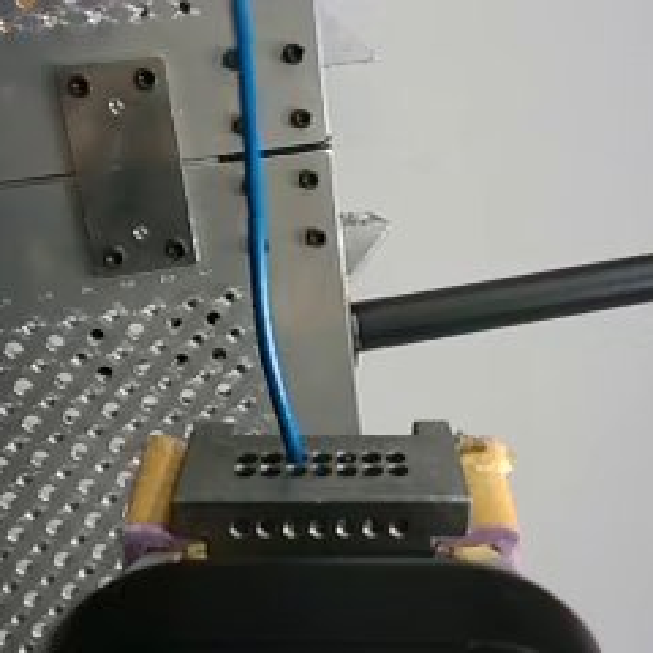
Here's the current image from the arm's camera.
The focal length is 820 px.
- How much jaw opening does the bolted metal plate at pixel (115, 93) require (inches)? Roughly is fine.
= 2
